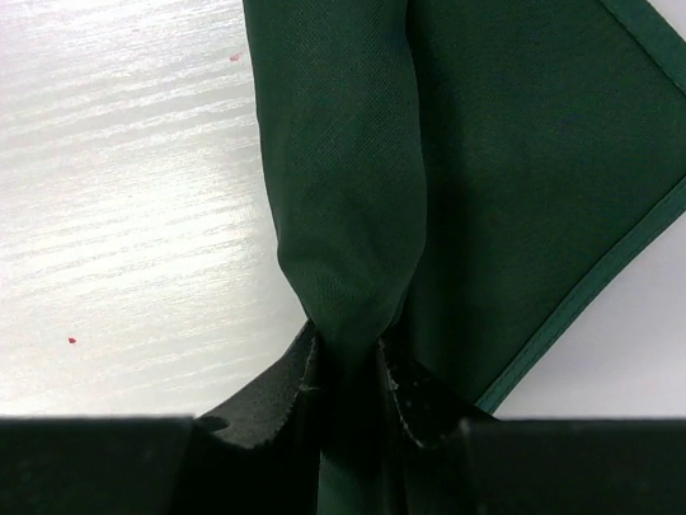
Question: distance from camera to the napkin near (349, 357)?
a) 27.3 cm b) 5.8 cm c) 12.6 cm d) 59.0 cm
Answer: c) 12.6 cm

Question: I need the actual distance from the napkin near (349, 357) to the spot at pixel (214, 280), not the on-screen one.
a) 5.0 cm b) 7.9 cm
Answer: a) 5.0 cm

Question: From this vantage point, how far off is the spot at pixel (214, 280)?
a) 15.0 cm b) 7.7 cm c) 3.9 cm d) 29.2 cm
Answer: a) 15.0 cm

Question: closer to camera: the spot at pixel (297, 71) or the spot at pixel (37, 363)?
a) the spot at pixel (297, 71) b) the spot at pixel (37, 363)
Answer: a) the spot at pixel (297, 71)

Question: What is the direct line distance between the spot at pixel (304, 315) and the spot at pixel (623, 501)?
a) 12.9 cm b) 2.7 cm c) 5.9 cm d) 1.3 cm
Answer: a) 12.9 cm

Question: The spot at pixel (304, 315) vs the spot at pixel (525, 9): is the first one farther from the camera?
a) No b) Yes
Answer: b) Yes

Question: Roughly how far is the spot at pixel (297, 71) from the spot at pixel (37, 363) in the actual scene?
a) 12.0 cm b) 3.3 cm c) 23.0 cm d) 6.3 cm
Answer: a) 12.0 cm

